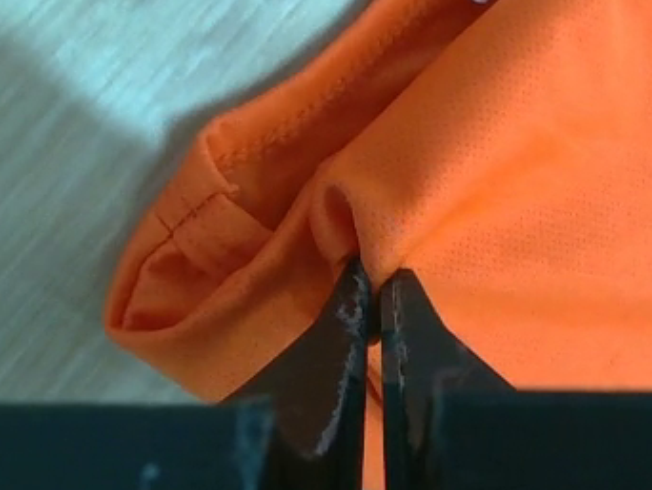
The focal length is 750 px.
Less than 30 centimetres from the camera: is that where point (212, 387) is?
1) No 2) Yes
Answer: 2) Yes
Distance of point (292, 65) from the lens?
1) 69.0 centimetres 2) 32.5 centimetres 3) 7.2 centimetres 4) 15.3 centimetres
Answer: 4) 15.3 centimetres
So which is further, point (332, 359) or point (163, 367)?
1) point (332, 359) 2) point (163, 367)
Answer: 2) point (163, 367)
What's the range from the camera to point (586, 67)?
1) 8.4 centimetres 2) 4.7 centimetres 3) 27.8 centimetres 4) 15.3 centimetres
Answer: 4) 15.3 centimetres
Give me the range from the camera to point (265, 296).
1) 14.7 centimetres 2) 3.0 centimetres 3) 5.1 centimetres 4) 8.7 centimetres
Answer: 1) 14.7 centimetres
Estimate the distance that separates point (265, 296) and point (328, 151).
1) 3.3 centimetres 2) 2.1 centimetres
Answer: 1) 3.3 centimetres
